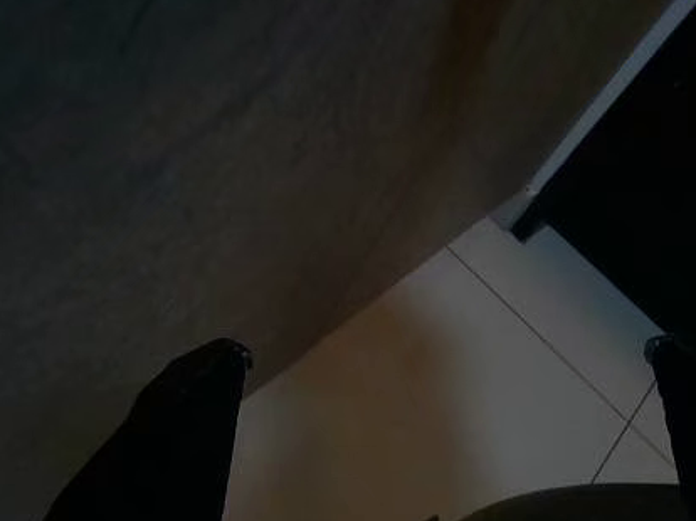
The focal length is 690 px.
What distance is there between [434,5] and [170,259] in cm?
20.1

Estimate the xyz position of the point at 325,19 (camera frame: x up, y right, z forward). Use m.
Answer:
(0.108, -0.010, 0.306)

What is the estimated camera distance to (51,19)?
0.201 meters

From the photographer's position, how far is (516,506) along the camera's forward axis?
0.382 m

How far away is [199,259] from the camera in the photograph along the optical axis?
0.404m

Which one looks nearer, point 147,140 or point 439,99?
point 147,140

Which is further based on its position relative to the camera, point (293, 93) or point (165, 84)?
point (293, 93)

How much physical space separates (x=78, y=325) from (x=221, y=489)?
0.275 m

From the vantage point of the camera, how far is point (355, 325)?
95.1 cm

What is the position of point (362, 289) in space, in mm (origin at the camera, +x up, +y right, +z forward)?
(-35, 17, 821)

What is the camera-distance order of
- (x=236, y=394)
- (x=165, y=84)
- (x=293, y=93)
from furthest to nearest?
(x=293, y=93), (x=165, y=84), (x=236, y=394)

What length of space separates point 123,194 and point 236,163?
69mm

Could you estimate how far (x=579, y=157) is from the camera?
1.119m

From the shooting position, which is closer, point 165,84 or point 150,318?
point 165,84

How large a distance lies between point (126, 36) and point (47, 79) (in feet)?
0.094

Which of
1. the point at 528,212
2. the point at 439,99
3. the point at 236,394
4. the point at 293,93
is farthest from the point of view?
the point at 528,212

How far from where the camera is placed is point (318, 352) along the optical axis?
2.965ft

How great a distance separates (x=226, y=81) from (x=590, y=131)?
91.6 centimetres

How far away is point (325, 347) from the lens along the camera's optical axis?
0.914 metres

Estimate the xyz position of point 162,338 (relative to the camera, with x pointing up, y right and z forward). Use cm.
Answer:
(-5.1, -12.0, 45.2)

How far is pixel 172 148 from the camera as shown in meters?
0.296

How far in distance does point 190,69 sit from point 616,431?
38.07 inches

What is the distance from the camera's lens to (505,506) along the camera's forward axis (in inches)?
15.52
